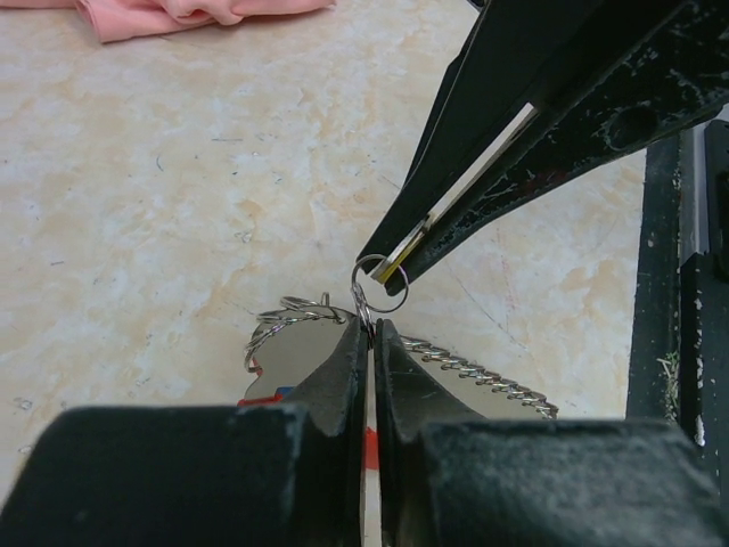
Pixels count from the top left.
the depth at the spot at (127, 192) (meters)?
0.318 m

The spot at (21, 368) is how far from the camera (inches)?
9.6 in

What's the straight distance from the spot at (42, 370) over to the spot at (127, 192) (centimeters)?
13.6 cm

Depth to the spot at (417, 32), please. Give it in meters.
0.477 m

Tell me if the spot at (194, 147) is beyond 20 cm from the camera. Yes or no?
yes

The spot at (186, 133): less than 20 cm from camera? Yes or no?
no

